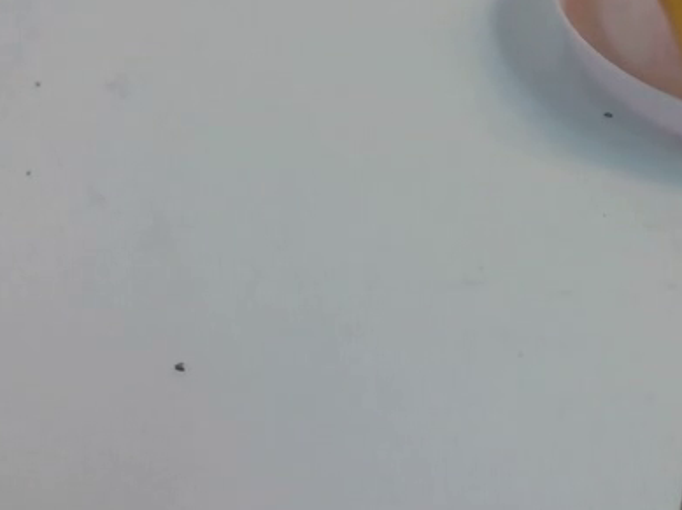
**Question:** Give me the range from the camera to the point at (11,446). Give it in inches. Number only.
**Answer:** 10.7

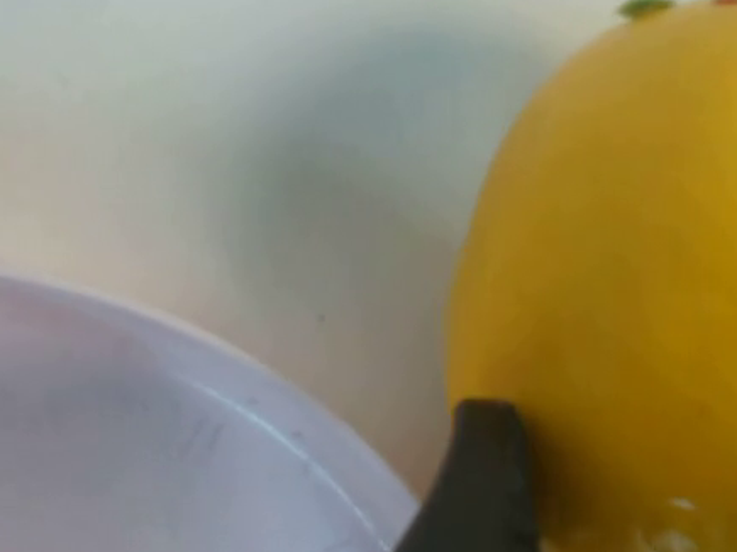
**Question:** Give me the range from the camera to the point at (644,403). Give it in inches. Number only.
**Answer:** 3.8

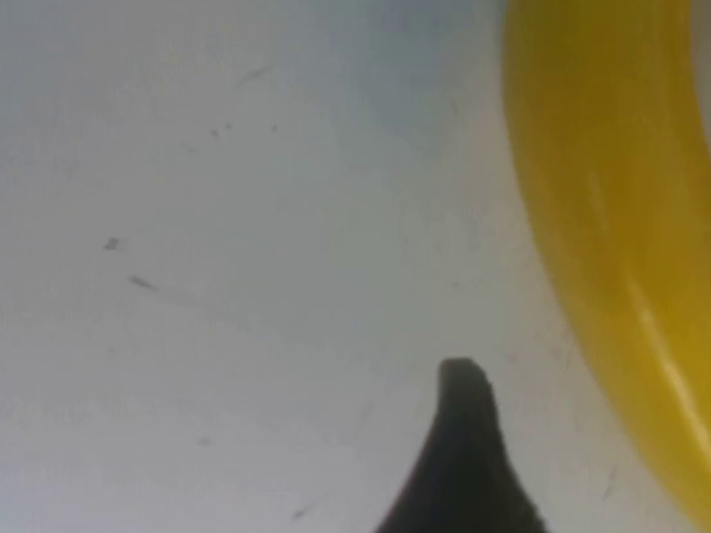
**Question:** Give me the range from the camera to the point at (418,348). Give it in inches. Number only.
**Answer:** 7.6

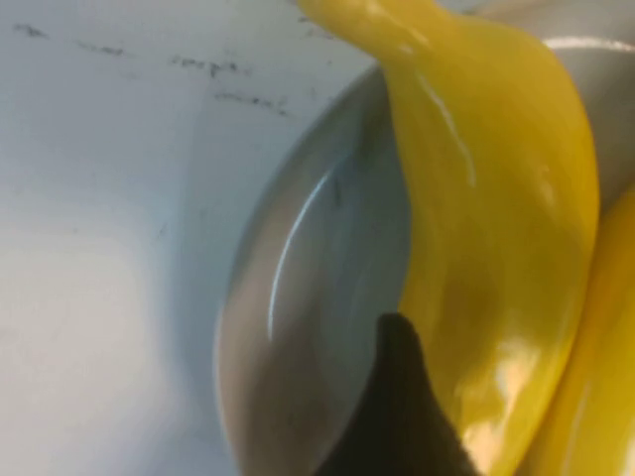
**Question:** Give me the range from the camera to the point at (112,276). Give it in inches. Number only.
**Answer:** 6.2

